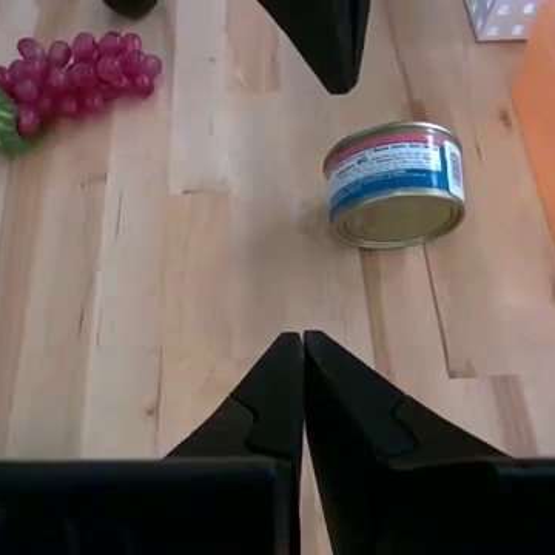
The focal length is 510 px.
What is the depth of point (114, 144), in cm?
38.3
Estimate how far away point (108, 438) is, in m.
0.295
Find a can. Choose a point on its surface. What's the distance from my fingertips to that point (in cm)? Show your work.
Where the fingertips would meet: pixel (311, 361), depth ≈ 10.9 cm
Can: pixel (393, 167), depth ≈ 27.5 cm
Forward = object depth - fingertip depth = 27.5 - 10.9 = 16.6 cm
Right of the fingertips ≈ 6.1 cm
Down from the fingertips ≈ -7.8 cm
Total distance = √(forward² + right² + down²) = √(16.6² + 6.1² + (-7.8)²) = 19.3 cm
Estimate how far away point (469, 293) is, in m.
0.328
